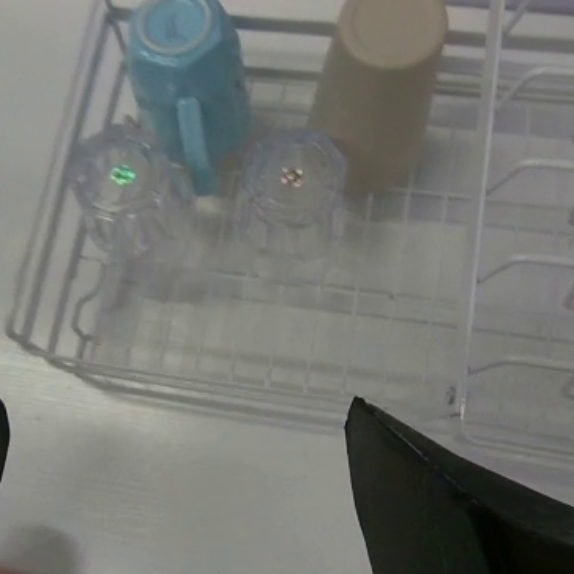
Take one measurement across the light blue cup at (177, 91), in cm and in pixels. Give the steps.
Physical span ≈ 7.4 cm
Opposite edges: (136, 98), (243, 81)
Span in pixels = √((243 − 136)² + (98 − 81)²) = 108 px
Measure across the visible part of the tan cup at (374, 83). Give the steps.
Physical span ≈ 6.8 cm
Opposite edges: (322, 72), (432, 95)
Span in pixels = √((432 − 322)² + (95 − 72)²) = 112 px
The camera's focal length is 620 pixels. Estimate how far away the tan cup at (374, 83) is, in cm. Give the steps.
Distance from the camera = focal length × physical span ÷ span in pixels = 620 × 6.8 ÷ 112 = 37.6 cm
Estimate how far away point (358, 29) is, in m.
0.35
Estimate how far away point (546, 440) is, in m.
0.45
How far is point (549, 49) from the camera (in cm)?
50.3
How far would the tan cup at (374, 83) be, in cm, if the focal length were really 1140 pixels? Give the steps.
Distance from the camera = focal length × physical span ÷ span in pixels = 1140 × 6.8 ÷ 112 = 69.2 cm
